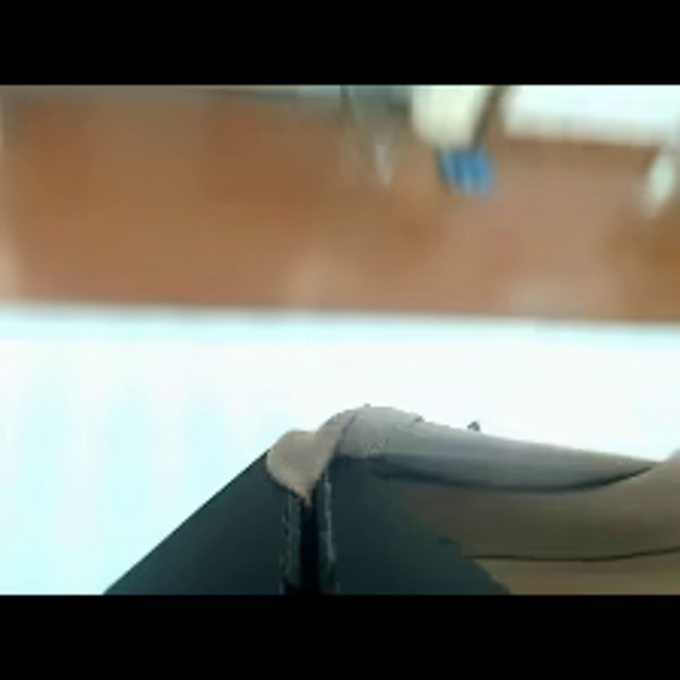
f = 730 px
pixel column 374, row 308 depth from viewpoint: 896 mm
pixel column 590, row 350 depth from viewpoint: 945 mm
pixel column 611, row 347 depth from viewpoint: 959 mm
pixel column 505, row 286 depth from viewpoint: 967 mm
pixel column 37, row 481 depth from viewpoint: 653 mm
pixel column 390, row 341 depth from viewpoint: 879 mm
